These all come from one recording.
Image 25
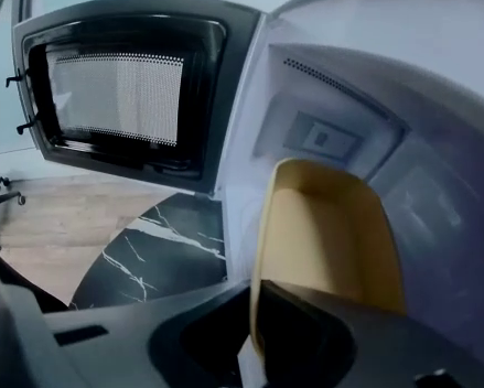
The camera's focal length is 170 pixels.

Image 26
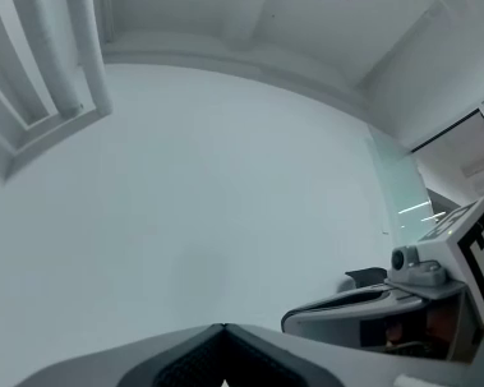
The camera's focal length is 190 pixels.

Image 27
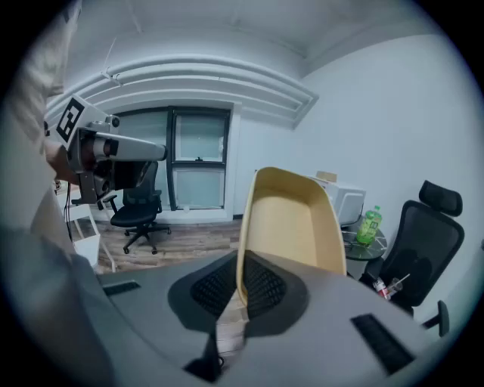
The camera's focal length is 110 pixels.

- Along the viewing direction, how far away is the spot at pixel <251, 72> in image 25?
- 132 millimetres
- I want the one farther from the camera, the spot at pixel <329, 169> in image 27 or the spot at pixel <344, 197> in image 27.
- the spot at pixel <329, 169> in image 27
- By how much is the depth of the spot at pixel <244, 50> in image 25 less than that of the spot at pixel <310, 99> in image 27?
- 1128 millimetres
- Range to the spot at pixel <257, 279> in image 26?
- 800 millimetres
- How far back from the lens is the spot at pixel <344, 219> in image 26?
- 1128 millimetres
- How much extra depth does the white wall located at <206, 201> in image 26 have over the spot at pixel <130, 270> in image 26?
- 230 millimetres
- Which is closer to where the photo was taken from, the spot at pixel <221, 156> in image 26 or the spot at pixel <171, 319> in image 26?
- the spot at pixel <171, 319> in image 26
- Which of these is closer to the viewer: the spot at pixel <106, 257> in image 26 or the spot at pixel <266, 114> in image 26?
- the spot at pixel <106, 257> in image 26
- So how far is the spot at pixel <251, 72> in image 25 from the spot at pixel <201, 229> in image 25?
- 207 millimetres
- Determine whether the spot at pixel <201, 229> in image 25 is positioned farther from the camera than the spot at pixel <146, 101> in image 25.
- yep
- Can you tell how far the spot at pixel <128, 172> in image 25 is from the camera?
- 238 millimetres
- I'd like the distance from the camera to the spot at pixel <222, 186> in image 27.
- 1994 millimetres
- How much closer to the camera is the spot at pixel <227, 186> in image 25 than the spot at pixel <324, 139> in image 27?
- 930 millimetres
